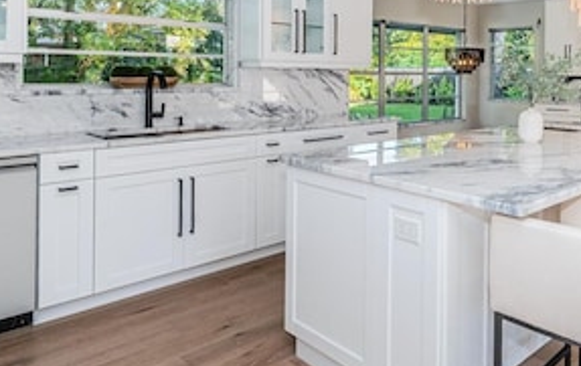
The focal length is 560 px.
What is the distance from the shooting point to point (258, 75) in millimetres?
4390

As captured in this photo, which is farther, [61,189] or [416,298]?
[61,189]

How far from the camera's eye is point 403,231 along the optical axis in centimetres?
199

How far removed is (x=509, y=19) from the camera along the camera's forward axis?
26.2 ft

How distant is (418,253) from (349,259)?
40 centimetres

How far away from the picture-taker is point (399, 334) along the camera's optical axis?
2077 mm

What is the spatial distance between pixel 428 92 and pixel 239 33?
4565 millimetres

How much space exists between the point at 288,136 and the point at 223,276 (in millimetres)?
975

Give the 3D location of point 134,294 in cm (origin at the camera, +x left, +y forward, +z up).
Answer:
(82, 362, -61)

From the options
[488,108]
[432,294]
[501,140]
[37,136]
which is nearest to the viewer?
[432,294]

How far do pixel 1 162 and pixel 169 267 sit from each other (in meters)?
1.05

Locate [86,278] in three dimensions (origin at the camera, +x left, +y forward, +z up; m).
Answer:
(1.00, 3.38, -0.47)

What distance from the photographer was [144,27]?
403 centimetres

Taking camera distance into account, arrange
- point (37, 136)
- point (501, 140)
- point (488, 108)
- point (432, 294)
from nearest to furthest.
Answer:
point (432, 294), point (501, 140), point (37, 136), point (488, 108)

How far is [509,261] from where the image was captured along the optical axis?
1.68m

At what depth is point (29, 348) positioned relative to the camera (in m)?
3.06

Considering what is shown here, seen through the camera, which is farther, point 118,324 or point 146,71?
point 146,71

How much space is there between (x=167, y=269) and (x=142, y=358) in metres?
0.81

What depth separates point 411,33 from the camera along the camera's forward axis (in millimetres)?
7749

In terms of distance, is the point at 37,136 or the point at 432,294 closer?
the point at 432,294

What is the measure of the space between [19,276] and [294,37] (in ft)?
7.29

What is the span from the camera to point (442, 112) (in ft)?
27.7

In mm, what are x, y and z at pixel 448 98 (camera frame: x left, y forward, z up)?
(-2498, 8467, 1331)
